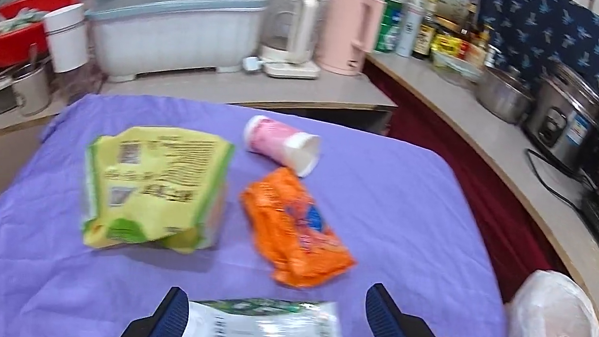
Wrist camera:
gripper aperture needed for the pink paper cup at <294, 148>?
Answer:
Around 0.046 m
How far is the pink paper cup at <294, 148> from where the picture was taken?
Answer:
Around 0.335 m
